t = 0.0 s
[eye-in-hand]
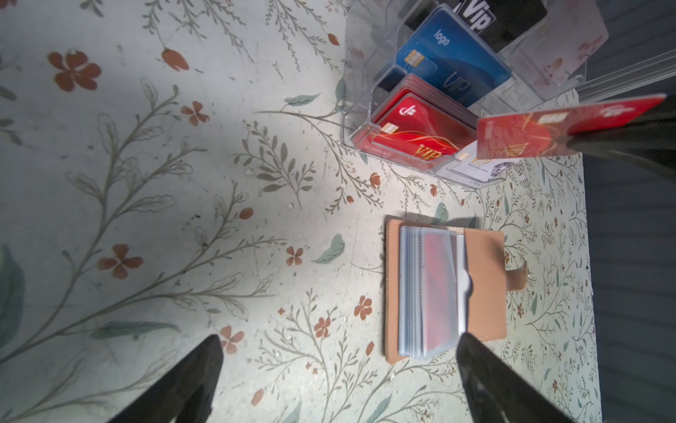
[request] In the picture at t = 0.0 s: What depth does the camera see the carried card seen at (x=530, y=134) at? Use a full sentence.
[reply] Relative to the camera, the carried card seen at (x=530, y=134) sits at a depth of 4.4 inches.
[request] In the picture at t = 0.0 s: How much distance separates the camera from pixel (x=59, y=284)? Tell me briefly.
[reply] The camera's distance to pixel (x=59, y=284) comes out to 3.8 inches.
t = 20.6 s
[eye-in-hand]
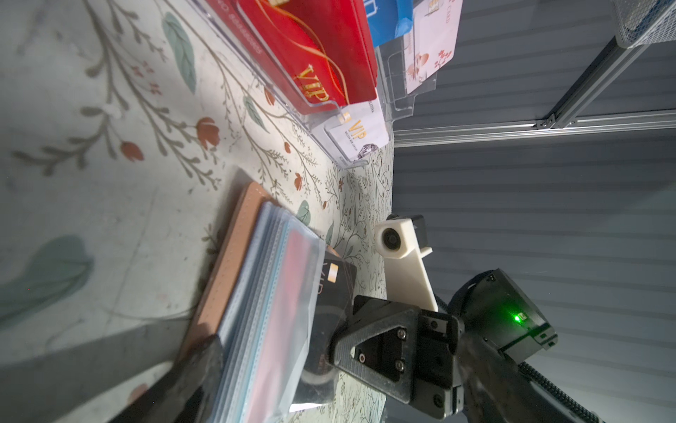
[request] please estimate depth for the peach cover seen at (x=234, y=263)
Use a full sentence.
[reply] The peach cover seen at (x=234, y=263) is at a depth of 4.2 inches.
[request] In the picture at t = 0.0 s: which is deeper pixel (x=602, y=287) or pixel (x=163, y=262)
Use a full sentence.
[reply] Of the two, pixel (x=602, y=287) and pixel (x=163, y=262), the farther is pixel (x=602, y=287).
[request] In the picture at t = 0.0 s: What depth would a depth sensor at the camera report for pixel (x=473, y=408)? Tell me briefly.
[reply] In camera coordinates, pixel (x=473, y=408) has a depth of 3.3 inches.
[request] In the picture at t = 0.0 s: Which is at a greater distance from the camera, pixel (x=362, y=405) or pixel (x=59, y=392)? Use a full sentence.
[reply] Of the two, pixel (x=362, y=405) and pixel (x=59, y=392), the farther is pixel (x=362, y=405).
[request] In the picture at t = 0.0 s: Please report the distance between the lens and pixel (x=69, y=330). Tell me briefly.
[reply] Pixel (x=69, y=330) is at a depth of 3.8 inches.
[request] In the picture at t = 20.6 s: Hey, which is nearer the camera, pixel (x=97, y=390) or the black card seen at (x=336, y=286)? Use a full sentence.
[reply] Between pixel (x=97, y=390) and the black card seen at (x=336, y=286), the lens is nearest to pixel (x=97, y=390).
